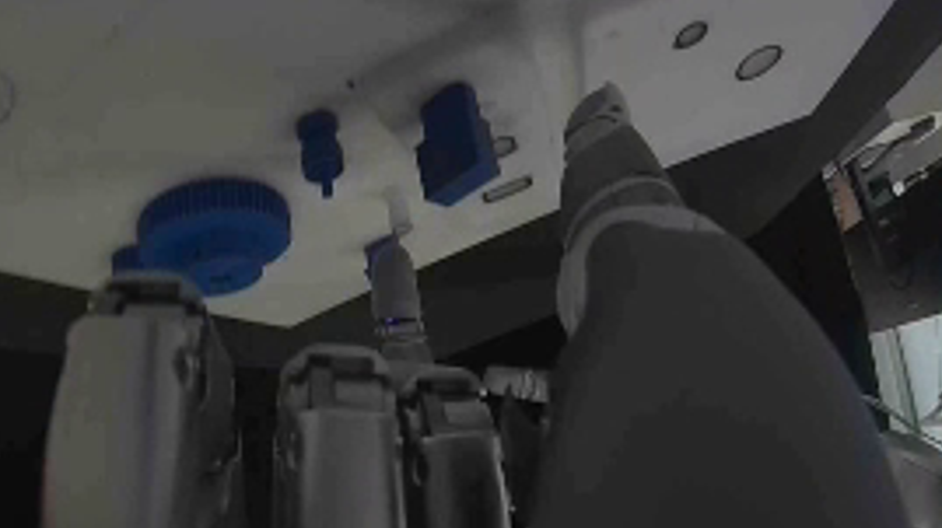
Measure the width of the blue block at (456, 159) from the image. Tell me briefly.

Measured across, the blue block at (456, 159) comes to 2.2 cm.

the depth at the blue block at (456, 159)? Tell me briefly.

Looking through the camera, the blue block at (456, 159) is about 13.3 cm away.

